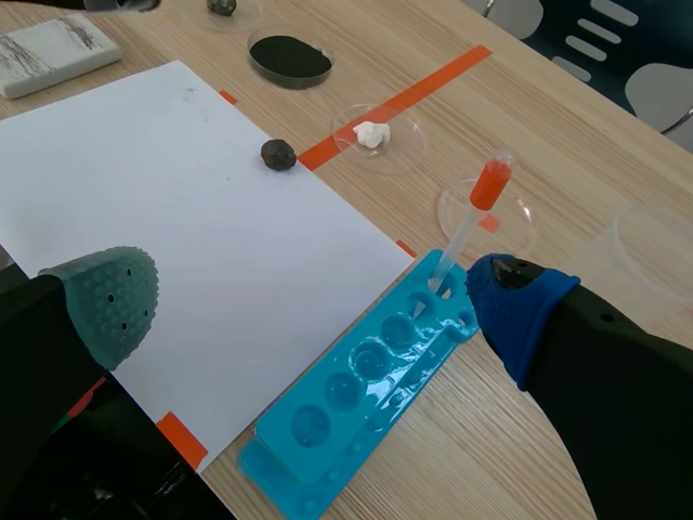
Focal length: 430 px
**What's the distance to the spot at (200, 239) from the camera position (inches)? Roughly is fine. Spell it out.**
Twelve inches

**What's the distance from my viewpoint to the blue tube rack seen at (337, 432) (inches)? Roughly is fine. Spell it out.**
Eight inches

**From the camera's point of view, how much farther is the spot at (569, 191) than the orange-capped dropper seen at (467, 221) (inches)? Roughly is fine. Spell it out.**
Eight inches

**Tell me which of the spot at (665, 186) and the spot at (378, 212) is more distant from the lens.**
The spot at (665, 186)

**Tell me how far into the scene the spot at (264, 87) sits, measured from the camera. Use inches. Roughly is fine. Spell it out.**
Sixteen inches

**how far away is the blue tube rack seen at (337, 432) from the orange-capped dropper seen at (467, 221)
Use inches. Roughly is fine. Spell it out.**
Five inches

**The spot at (261, 225) and the spot at (35, 330): which is further from the camera?**
The spot at (261, 225)

